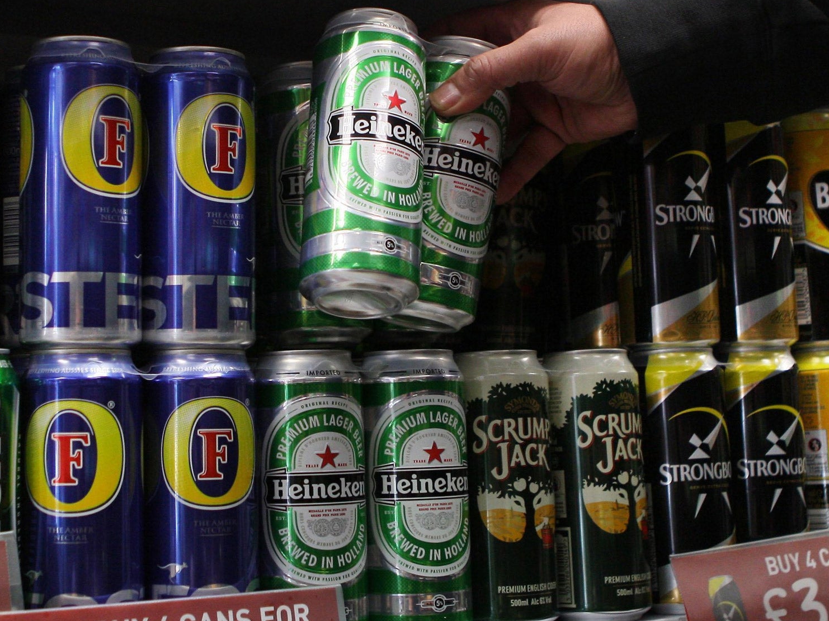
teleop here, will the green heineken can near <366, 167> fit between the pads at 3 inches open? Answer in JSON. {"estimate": true}
